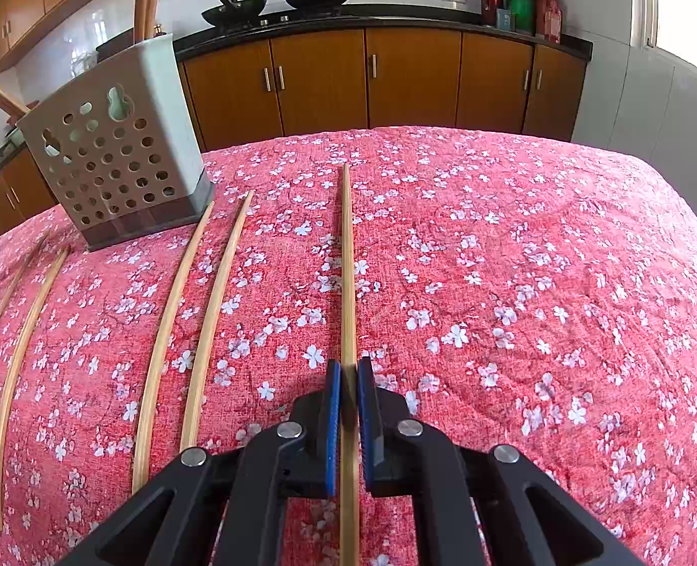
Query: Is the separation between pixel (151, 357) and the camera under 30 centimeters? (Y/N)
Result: Y
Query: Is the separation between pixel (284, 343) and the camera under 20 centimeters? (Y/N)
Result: Y
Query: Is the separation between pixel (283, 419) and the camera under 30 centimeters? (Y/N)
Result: Y
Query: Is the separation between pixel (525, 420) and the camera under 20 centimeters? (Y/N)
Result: Y
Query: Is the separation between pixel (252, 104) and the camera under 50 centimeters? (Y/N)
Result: N
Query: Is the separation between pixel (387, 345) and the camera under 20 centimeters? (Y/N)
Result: Y
